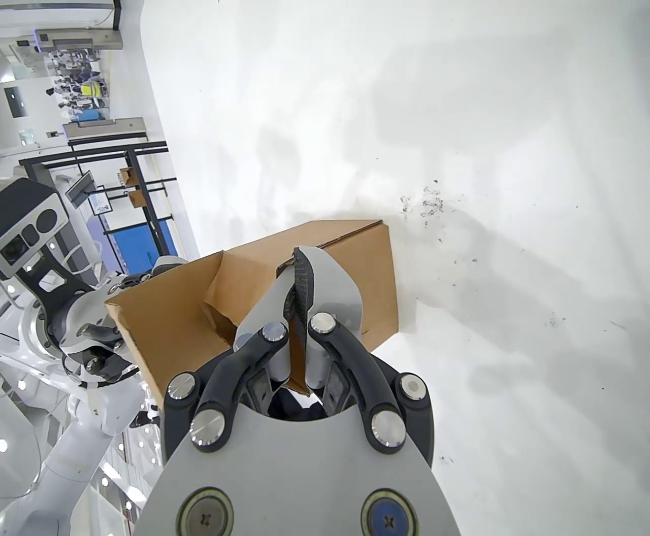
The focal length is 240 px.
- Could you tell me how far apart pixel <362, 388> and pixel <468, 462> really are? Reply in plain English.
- The segment joining pixel <362, 388> and pixel <468, 462> has a length of 17.1 centimetres.
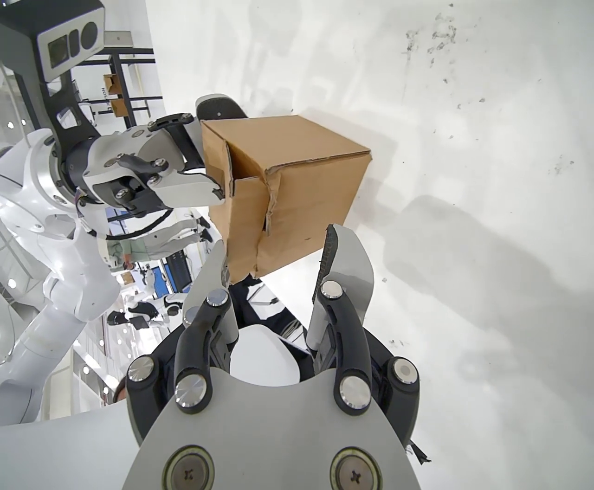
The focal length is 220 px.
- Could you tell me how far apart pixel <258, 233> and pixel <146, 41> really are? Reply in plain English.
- The segment joining pixel <258, 233> and pixel <146, 41> has a length of 390.0 centimetres.
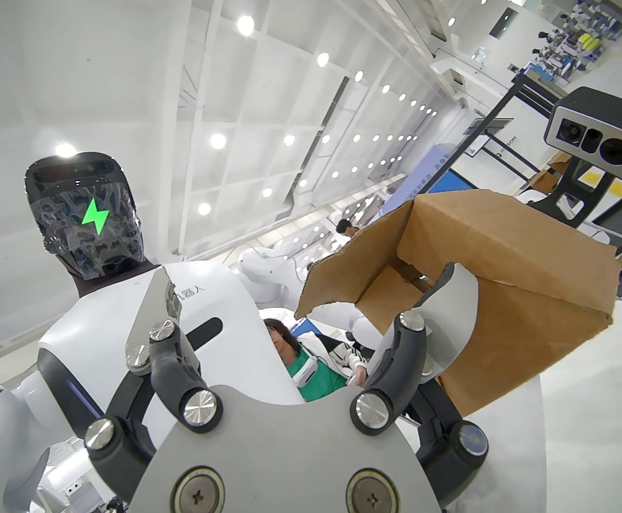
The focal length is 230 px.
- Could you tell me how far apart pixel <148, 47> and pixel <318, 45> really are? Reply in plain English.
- The segment joining pixel <148, 47> and pixel <318, 45> has a length of 231.1 centimetres.
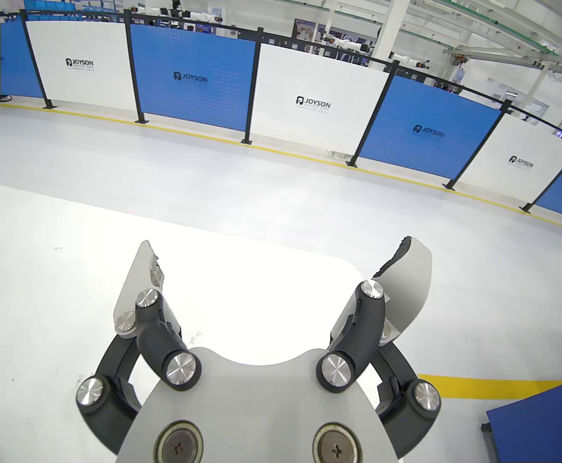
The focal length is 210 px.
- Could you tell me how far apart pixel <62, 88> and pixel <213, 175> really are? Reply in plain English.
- The segment joining pixel <62, 88> and pixel <213, 175> has a length of 255.2 centimetres.
